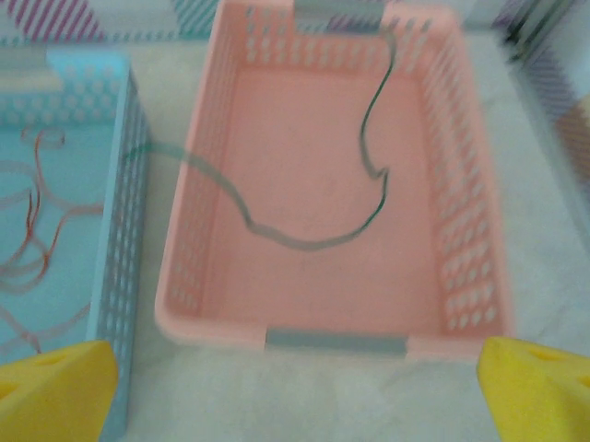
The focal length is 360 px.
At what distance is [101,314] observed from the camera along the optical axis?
21.0 cm

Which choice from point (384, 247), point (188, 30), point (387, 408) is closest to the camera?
point (387, 408)

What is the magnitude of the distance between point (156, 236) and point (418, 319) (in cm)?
22.8

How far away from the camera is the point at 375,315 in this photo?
28.8cm

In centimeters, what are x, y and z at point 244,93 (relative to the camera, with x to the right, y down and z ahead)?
(-4.7, -13.2, 36.9)

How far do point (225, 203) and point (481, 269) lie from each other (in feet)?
0.681

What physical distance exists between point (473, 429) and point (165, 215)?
29.5cm

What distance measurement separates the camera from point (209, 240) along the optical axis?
0.303 m

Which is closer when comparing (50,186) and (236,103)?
(50,186)

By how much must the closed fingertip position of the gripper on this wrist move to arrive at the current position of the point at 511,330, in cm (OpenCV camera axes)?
(12.6, 2.8, 11.5)

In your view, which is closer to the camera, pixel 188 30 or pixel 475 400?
pixel 475 400

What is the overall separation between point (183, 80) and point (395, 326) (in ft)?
1.047

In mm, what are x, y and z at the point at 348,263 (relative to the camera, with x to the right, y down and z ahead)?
(48, 35, 304)

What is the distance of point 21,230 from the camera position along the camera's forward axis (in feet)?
0.996

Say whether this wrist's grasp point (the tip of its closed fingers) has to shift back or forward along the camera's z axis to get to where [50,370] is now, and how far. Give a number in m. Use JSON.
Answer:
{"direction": "back", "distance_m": 0.018}

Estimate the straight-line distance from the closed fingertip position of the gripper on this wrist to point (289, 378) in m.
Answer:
0.195

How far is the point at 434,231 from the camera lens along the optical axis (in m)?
0.313

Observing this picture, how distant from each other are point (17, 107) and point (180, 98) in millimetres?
141

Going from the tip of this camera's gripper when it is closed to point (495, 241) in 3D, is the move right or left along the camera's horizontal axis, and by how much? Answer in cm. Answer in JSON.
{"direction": "right", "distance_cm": 13.0}

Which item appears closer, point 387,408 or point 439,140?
point 387,408

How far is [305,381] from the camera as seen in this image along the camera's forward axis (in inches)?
10.61

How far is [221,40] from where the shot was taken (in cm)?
30.6

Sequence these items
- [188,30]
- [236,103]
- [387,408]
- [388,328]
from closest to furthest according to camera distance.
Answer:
[387,408], [388,328], [236,103], [188,30]

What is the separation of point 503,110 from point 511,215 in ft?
0.415

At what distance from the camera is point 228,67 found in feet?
1.089

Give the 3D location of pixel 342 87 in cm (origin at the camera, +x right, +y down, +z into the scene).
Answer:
(5.4, -14.2, 37.8)

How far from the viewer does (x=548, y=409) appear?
0.070 meters
